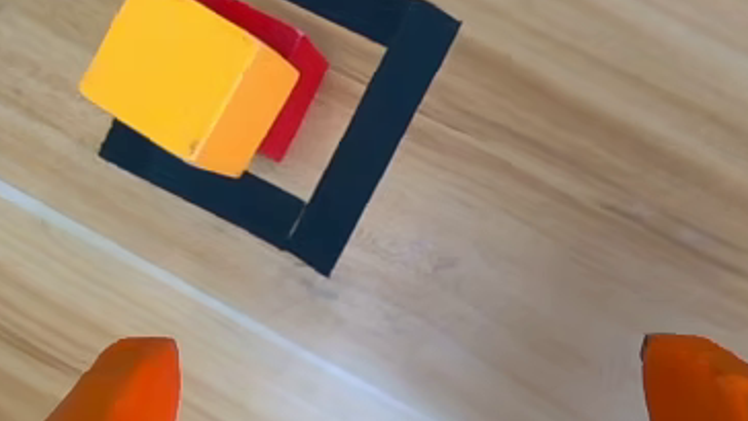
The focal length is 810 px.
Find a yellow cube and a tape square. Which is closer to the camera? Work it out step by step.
Yellow cube: pixel (190, 79), depth ≈ 22.1 cm
Tape square: pixel (377, 140), depth ≈ 29.1 cm
Compare the depths: 22.1 < 29.1
Closer: yellow cube
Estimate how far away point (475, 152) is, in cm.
28.6
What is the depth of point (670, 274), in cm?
27.8
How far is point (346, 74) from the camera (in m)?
0.292
